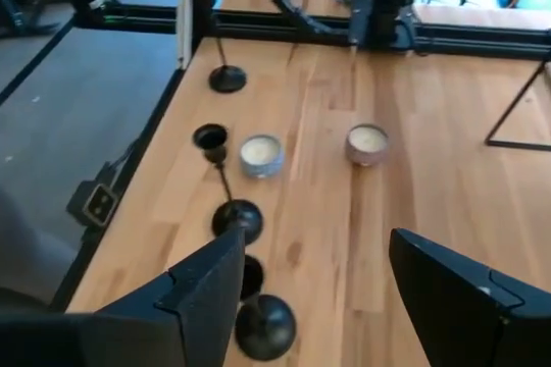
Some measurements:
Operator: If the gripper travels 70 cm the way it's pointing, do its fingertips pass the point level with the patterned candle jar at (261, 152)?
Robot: Yes
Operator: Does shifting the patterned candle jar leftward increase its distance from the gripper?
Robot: Yes
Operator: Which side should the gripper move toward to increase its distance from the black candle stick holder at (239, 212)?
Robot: Right
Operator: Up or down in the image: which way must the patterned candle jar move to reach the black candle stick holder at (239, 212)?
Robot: Down
